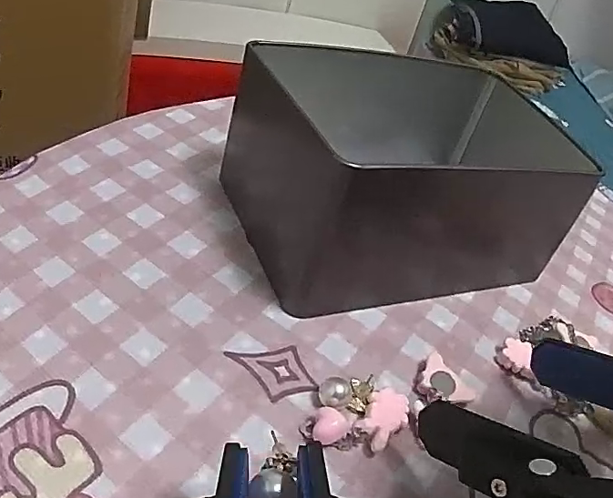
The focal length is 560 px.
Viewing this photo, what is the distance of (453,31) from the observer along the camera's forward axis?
1401mm

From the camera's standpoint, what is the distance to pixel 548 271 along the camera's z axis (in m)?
0.281

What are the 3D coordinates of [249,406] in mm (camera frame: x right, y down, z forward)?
(-18, 50, 176)

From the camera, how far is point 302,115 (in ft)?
0.606

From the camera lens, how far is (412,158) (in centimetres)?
31.3

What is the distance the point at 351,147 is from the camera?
0.290 metres

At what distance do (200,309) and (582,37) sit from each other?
1880mm

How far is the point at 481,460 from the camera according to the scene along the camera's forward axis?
0.133 meters

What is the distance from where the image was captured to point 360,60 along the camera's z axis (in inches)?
9.90

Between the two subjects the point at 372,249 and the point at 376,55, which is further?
the point at 376,55

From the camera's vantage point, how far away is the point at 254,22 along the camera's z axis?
1.361 m

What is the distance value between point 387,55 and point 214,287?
0.449 feet

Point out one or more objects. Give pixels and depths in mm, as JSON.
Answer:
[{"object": "pearl earring", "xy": [271, 491], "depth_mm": 120}, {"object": "cloth", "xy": [91, 301], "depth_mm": 191}]

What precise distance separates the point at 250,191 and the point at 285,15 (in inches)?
54.02

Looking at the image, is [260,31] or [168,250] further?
[260,31]

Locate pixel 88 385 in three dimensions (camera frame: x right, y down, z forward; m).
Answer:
(-0.069, 0.042, 0.165)

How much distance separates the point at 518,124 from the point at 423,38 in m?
1.413

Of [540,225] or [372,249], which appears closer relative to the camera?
[372,249]
